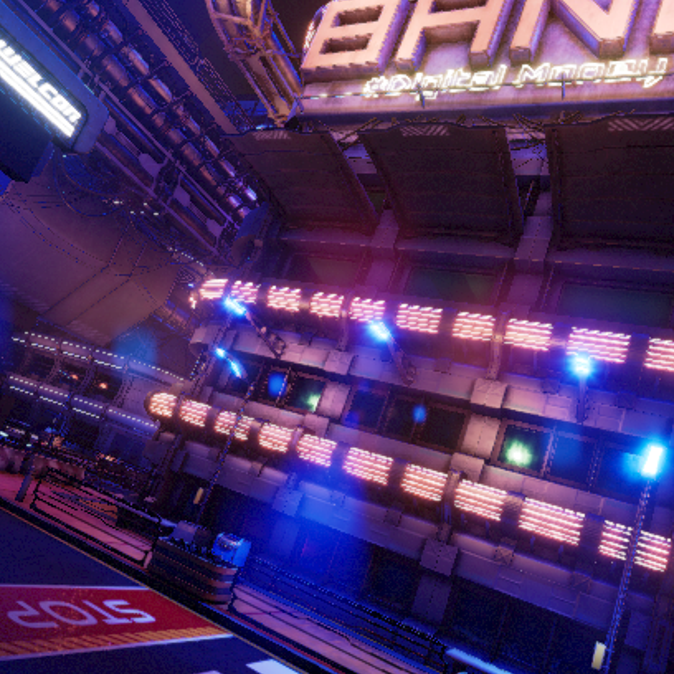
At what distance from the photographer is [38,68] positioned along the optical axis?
24.7ft

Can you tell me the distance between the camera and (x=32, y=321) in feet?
97.9

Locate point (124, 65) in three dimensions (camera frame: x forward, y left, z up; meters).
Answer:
(24.07, 8.77, 11.12)

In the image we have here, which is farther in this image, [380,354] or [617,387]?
[380,354]

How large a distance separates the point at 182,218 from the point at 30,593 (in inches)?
925

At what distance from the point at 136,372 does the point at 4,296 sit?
19096mm

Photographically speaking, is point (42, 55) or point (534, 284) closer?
point (42, 55)

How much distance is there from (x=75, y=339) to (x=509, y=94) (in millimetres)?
47762

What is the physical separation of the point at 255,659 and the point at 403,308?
34.1 feet

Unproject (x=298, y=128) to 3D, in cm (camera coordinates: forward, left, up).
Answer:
(2353, 155, 857)

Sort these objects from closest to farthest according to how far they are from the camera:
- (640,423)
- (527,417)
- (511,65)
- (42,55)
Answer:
(42,55) → (640,423) → (527,417) → (511,65)

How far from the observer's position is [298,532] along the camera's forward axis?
15841 mm

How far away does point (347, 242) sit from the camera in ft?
63.8

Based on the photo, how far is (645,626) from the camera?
1076cm

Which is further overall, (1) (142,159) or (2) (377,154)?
(1) (142,159)

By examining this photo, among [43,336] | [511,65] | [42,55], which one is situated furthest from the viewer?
[43,336]

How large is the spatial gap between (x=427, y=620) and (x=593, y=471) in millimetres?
5848

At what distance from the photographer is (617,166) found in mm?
12934

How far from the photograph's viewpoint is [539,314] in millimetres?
15192

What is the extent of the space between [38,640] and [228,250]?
1077 inches

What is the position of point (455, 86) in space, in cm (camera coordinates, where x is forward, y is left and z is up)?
(1814, -389, 797)

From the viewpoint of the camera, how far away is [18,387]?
52.4 m

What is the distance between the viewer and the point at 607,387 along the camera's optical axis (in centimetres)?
1366
